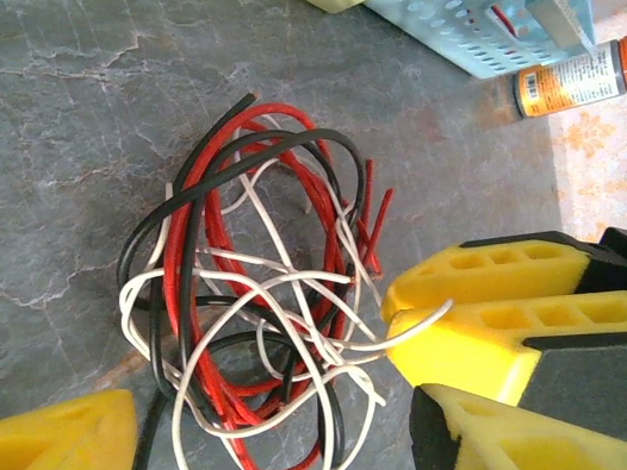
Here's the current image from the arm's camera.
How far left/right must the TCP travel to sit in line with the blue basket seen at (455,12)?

0.104 m right

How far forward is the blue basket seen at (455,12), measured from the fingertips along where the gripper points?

0.229 m

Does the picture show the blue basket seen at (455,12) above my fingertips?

yes

